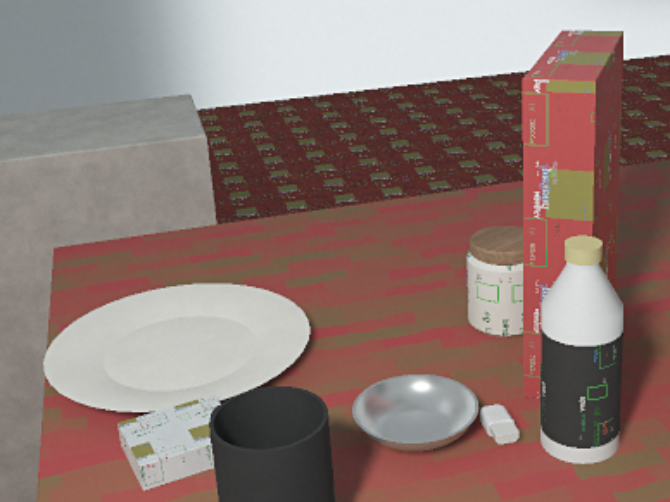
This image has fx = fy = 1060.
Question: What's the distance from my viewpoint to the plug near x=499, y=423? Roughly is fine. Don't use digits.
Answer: Ninety-two centimetres

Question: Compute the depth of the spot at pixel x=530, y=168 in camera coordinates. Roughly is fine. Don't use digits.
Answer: Eighty-eight centimetres

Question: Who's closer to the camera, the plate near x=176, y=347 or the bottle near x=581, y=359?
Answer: The bottle

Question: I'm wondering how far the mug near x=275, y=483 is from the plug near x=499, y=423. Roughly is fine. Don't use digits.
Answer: Twenty-five centimetres

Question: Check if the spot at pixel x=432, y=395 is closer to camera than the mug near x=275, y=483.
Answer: No

